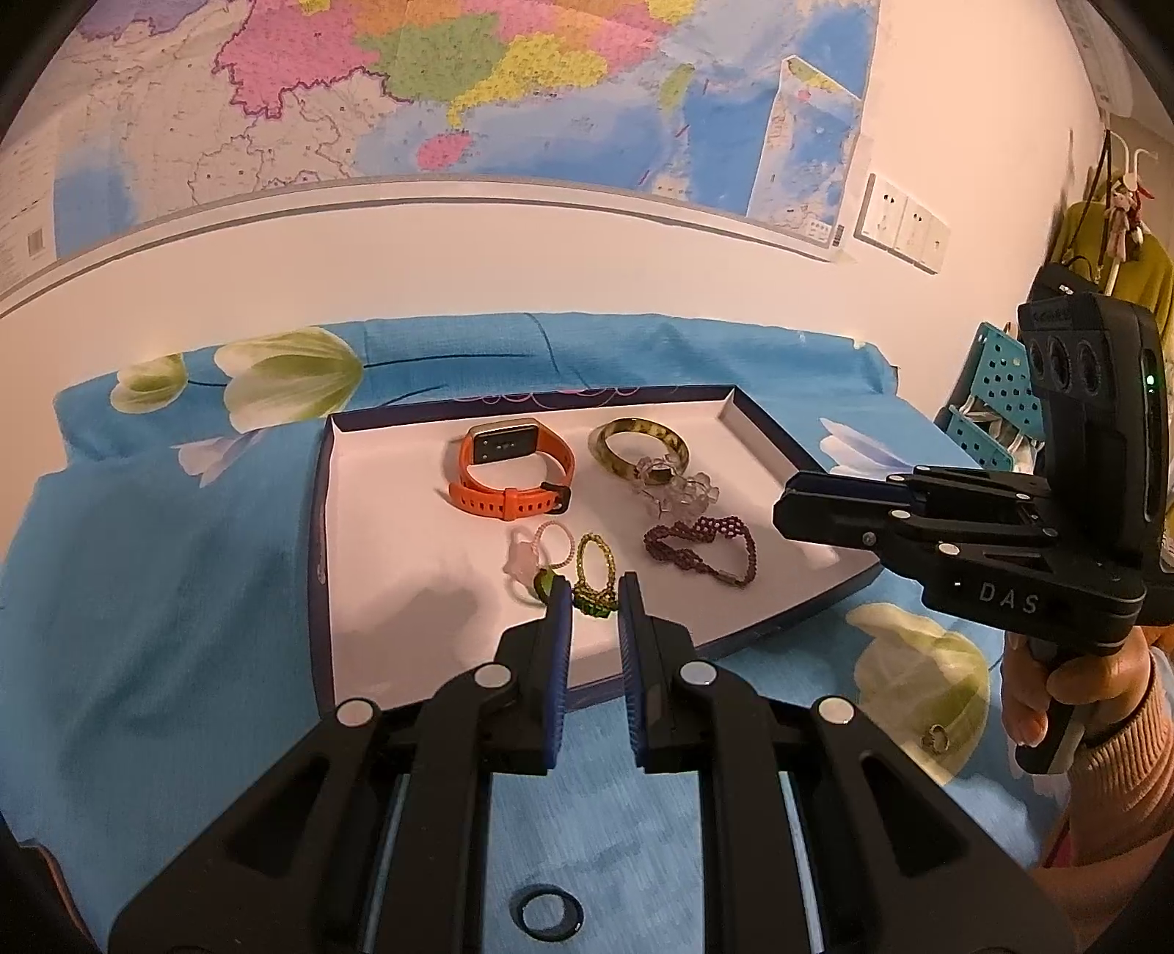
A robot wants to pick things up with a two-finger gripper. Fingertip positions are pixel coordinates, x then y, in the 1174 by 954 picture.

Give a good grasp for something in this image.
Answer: [[442, 466], [590, 480]]

